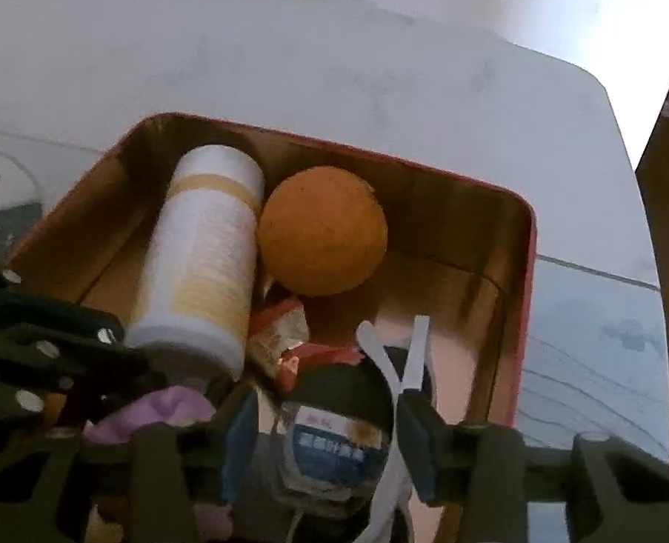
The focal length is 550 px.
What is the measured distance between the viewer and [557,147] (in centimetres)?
35.5

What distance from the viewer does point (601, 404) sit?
22.2cm

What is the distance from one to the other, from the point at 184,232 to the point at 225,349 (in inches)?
2.08

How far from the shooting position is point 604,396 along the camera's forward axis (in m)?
0.225

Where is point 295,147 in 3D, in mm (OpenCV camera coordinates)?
(-17, -55, 241)

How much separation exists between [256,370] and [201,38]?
342 millimetres

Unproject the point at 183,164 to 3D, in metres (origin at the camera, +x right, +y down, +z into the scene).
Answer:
(-0.068, -0.048, 0.239)

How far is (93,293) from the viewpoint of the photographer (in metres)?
0.237

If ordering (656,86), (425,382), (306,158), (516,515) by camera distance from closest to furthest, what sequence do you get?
(516,515) < (425,382) < (306,158) < (656,86)

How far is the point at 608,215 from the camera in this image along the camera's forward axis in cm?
31.1

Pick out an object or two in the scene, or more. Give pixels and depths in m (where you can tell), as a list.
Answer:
- orange ball [322, 228]: 0.211 m
- blue label [333, 444]: 0.167 m
- red tin [518, 284]

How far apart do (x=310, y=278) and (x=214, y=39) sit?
1.024 feet

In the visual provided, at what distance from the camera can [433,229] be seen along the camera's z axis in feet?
0.804

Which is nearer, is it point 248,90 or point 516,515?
point 516,515

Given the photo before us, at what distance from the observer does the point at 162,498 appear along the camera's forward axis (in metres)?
0.070

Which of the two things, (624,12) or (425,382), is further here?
(624,12)

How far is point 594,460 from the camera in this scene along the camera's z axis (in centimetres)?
7.8

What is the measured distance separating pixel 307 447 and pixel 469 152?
240mm
